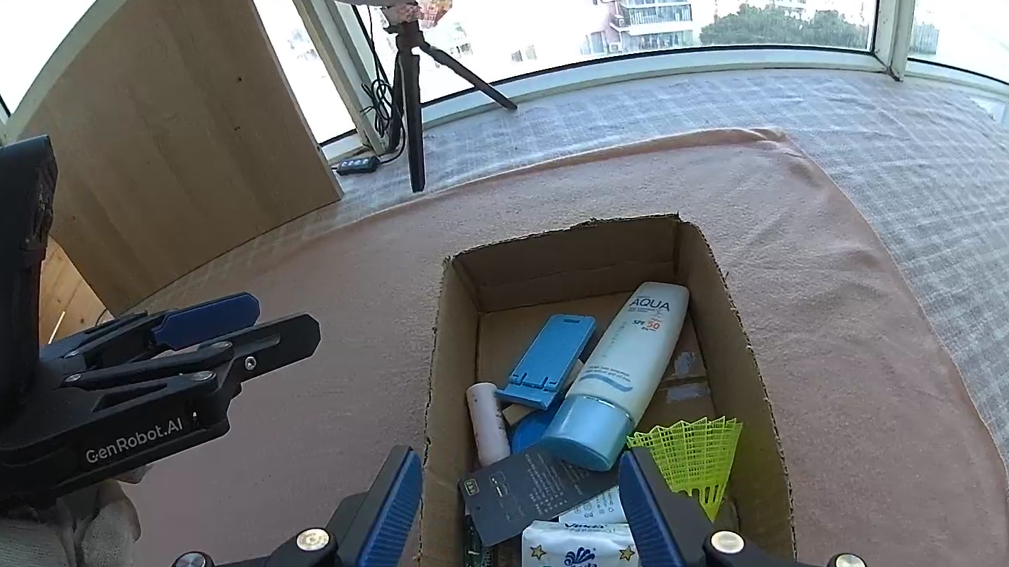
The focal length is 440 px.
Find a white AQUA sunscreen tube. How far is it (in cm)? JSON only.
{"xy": [608, 396], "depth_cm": 22.2}
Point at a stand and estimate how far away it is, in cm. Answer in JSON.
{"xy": [407, 34], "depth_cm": 37.2}
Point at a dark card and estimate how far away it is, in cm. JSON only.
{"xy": [530, 486], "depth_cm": 22.5}
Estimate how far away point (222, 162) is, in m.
0.426
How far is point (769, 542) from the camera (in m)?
0.165
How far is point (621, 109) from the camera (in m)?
0.473
